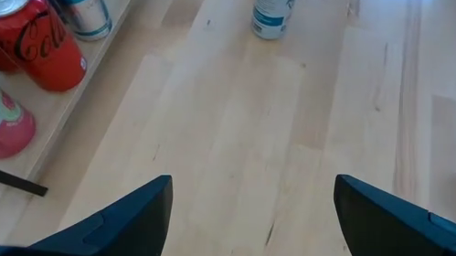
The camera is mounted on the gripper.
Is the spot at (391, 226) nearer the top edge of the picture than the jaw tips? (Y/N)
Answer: N.
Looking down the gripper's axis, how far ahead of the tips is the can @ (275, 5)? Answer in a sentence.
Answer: Only counting the approach direction, the can @ (275, 5) is forward of the fingertip plane by 34 centimetres.
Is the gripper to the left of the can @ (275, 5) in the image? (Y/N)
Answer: Y
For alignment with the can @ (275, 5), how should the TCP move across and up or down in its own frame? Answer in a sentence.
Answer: To line the gripper up with the can @ (275, 5) in its own frame, it should move 6 centimetres to the right and 9 centimetres up.
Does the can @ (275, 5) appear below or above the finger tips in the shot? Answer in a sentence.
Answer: In the shot, the can @ (275, 5) is above the finger tips.
